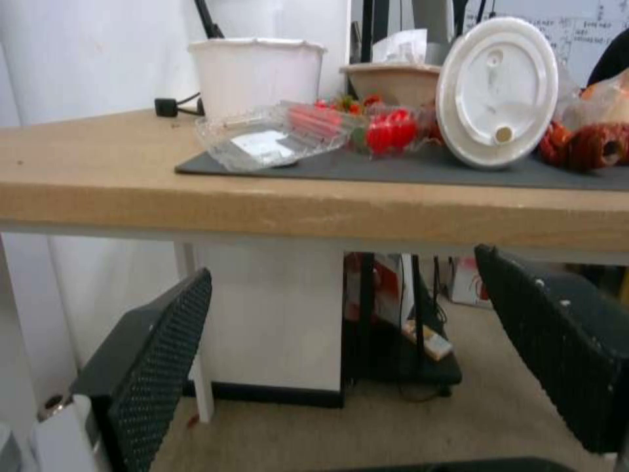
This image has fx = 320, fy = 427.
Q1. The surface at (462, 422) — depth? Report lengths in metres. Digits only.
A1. 1.017

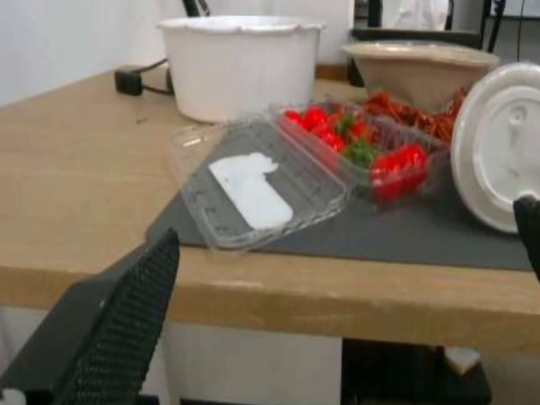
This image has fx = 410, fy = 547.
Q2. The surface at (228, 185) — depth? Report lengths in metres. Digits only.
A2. 0.333

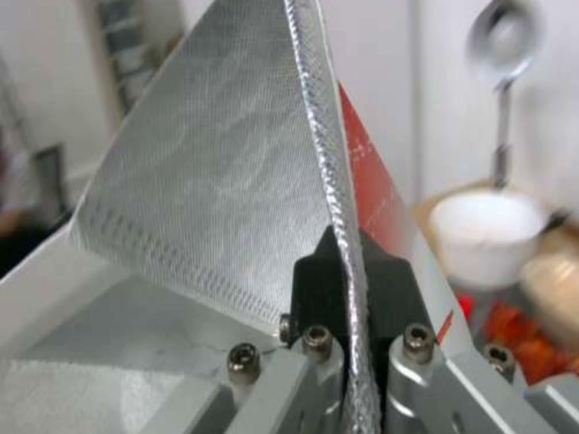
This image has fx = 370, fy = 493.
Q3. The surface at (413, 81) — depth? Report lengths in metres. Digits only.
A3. 1.419

